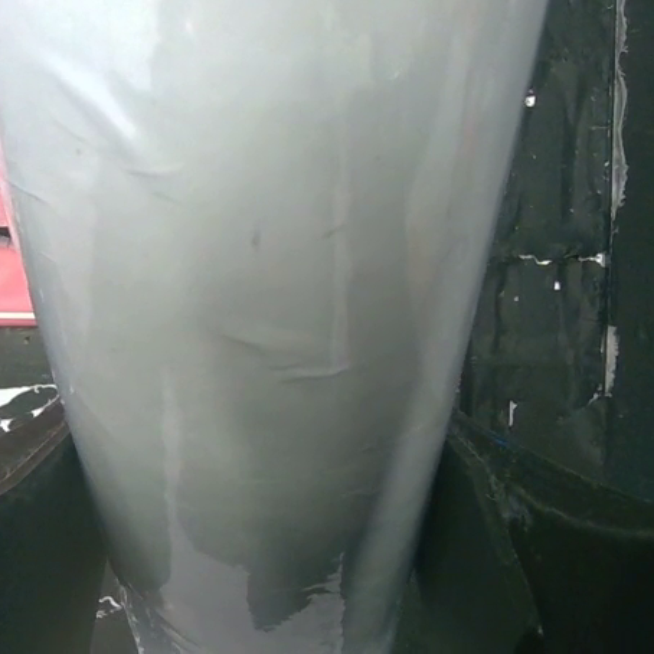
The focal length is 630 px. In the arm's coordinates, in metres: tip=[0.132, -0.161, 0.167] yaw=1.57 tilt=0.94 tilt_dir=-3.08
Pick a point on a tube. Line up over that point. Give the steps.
Tube: pixel (247, 117)
Spot straight below the gripper: (258, 388)
Gap right in the picture ≈ 0.008 m
Gap up in the picture ≈ 0.030 m
Picture right, in the arm's axes = (cos(yaw), sin(yaw)) = (cos(1.57), sin(1.57)) = (0.001, 1.000)
Picture up, in the arm's axes = (-sin(yaw), cos(yaw)) = (-1.000, 0.001)
Move = gap right × picture right + gap up × picture up = 0.008 × (0.001, 1.000) + 0.030 × (-1.000, 0.001) = (-0.030, 0.008) m
Goal = tip + move = (0.132, -0.161) + (-0.030, 0.008) = (0.102, -0.153) m
Distance to move = √((-0.030)² + 0.008²) = 0.031 m
Lined up before moving (within 0.02 m)? 0.031 ≥ 0.02, so no
